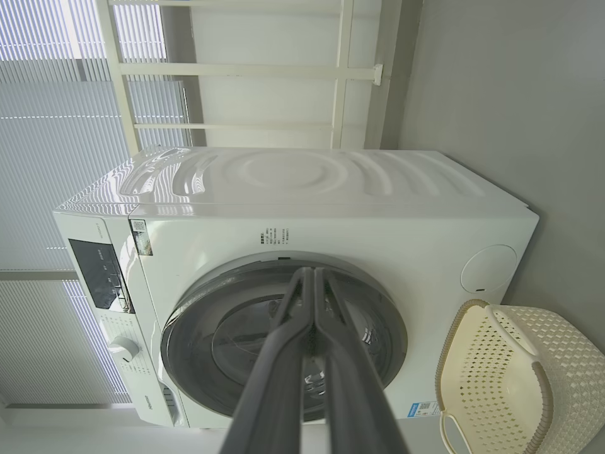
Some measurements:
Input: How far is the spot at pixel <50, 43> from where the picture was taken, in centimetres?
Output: 109.5
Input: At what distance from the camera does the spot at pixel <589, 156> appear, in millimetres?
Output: 432
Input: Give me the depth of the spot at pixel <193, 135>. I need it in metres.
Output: 1.208
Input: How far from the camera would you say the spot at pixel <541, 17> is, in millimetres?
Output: 506
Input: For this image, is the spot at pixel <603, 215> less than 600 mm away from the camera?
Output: Yes
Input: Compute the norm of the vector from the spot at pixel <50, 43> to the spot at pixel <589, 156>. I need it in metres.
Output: 1.600
